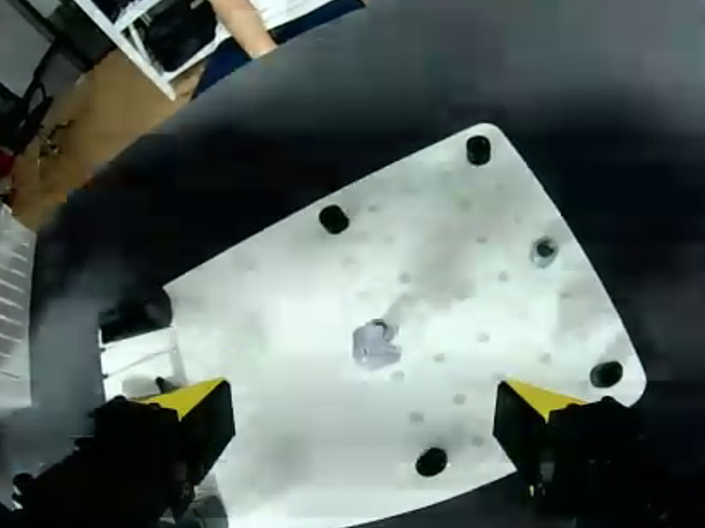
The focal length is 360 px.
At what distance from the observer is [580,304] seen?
135 mm

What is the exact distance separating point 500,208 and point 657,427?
13.4 cm

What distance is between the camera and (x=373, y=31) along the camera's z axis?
244 mm

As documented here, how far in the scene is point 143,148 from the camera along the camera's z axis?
0.960 feet

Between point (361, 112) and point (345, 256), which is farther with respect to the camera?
point (361, 112)

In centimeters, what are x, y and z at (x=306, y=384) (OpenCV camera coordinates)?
(-2.2, 5.7, 16.3)

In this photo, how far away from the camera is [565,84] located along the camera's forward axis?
0.18 metres

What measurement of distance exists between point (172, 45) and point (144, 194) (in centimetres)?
166.8

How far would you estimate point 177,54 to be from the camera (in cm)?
142.4

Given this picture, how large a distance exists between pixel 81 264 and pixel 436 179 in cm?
31.5

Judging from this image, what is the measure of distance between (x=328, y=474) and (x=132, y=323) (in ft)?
0.46

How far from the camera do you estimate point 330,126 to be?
0.22 metres

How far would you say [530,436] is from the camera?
3.15 inches

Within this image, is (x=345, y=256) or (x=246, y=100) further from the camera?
(x=246, y=100)

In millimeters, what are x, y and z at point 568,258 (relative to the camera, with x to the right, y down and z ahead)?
(97, -2, 143)

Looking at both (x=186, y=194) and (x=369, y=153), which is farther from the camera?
(x=186, y=194)

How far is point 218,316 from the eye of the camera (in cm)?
19.1

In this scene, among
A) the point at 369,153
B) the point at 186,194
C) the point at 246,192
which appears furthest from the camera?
the point at 186,194

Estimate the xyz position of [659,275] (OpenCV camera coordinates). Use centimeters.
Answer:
(14.8, 0.6, 13.0)

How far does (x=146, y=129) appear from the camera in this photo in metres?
1.65

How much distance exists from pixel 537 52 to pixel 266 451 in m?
0.29

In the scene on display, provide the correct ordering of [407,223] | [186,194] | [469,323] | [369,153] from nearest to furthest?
[469,323] < [407,223] < [369,153] < [186,194]

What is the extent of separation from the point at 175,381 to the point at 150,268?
0.09 meters
